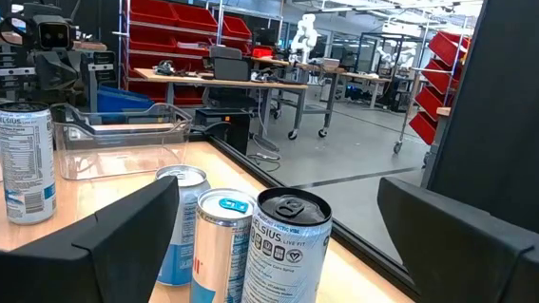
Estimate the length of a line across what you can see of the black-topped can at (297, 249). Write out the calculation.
Real size ≈ 5.3 cm
Edges: (251, 243), (325, 253)
Size in pixels = √((325 - 251)² + (253 - 243)²) = 75 px
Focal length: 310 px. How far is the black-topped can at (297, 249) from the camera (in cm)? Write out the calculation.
Distance = focal length × real size / size in pixels = 310 × 5.3 / 75 = 21.9 cm
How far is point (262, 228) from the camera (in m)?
0.214
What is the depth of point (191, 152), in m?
0.747
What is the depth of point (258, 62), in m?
3.751
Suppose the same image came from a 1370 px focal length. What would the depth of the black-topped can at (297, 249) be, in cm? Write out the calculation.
Distance = focal length × real size / size in pixels = 1370 × 5.3 / 75 = 96.8 cm
